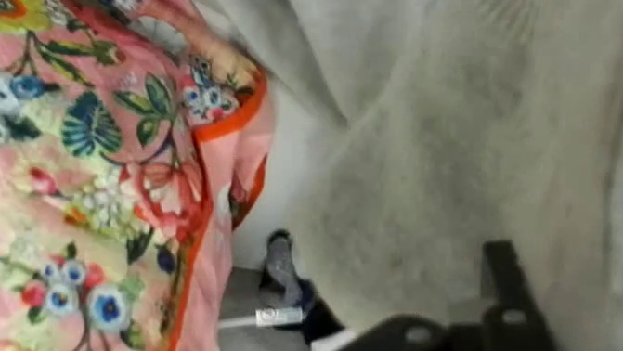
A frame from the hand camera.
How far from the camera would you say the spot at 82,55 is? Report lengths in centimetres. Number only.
31.3
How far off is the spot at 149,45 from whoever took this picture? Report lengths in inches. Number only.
13.6
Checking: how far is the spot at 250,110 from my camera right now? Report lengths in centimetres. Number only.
38.4
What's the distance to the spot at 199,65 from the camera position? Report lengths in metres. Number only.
0.374
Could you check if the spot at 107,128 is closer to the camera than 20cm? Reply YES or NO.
NO
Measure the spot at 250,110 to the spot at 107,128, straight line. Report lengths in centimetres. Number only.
9.6
